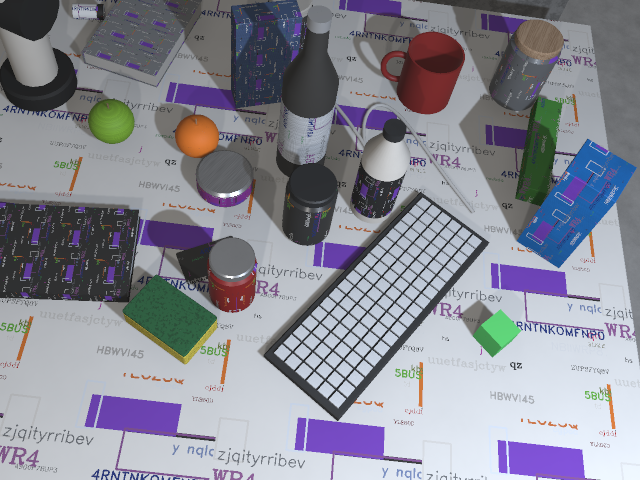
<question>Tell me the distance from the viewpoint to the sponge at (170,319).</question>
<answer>0.939 meters</answer>
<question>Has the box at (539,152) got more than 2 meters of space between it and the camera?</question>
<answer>no</answer>
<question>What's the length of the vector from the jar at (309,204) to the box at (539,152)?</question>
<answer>0.417 meters</answer>
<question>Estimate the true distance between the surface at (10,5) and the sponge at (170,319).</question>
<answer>0.466 meters</answer>
